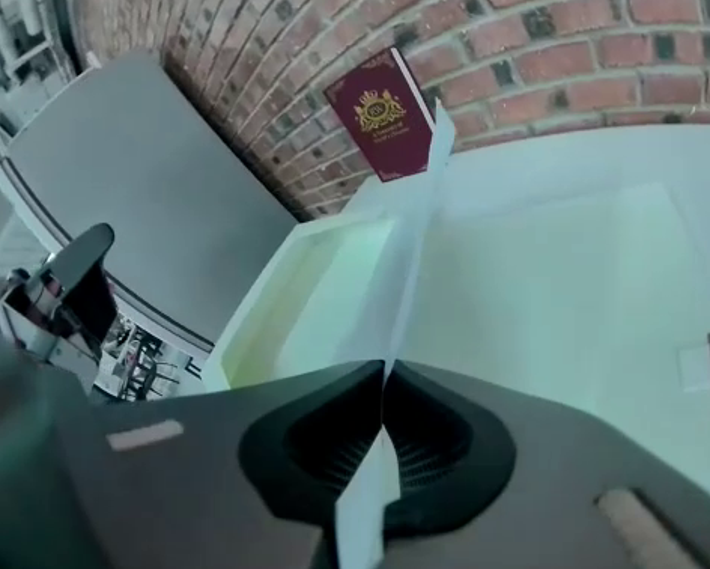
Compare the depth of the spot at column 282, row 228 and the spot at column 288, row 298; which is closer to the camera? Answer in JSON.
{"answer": "spot at column 288, row 298"}
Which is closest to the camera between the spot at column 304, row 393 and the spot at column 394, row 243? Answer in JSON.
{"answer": "spot at column 304, row 393"}
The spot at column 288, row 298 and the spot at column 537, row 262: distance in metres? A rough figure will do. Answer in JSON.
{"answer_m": 0.37}
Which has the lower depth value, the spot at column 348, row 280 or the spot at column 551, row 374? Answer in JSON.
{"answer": "spot at column 551, row 374"}
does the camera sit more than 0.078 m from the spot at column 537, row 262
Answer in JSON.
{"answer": true}
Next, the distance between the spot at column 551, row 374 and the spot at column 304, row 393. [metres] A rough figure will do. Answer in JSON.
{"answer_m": 0.18}
